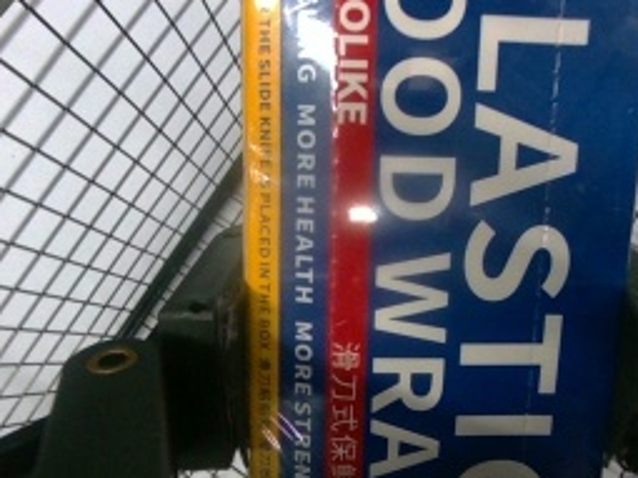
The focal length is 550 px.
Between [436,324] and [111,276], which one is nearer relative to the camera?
[436,324]

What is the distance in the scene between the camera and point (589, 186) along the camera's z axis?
0.058m

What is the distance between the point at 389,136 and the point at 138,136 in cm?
13.7

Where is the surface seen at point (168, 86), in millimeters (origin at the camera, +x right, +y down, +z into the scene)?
(-47, -48, 175)

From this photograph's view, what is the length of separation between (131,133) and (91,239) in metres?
0.038

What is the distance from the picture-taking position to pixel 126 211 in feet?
0.627

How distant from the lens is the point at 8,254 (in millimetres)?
155

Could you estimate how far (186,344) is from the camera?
63mm

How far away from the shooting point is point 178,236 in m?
0.231

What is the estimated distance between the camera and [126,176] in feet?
0.595

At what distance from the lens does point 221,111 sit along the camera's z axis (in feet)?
0.685

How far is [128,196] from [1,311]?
0.169 ft

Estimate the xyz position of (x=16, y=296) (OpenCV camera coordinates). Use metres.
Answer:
(-0.089, 0.017, 0.166)

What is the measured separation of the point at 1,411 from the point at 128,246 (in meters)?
0.069

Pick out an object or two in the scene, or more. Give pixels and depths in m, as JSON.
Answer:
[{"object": "wrap box", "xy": [454, 239], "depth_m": 0.060}]

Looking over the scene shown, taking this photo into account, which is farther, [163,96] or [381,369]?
[163,96]

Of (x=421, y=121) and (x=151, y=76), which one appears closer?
(x=421, y=121)

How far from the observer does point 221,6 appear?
177 mm
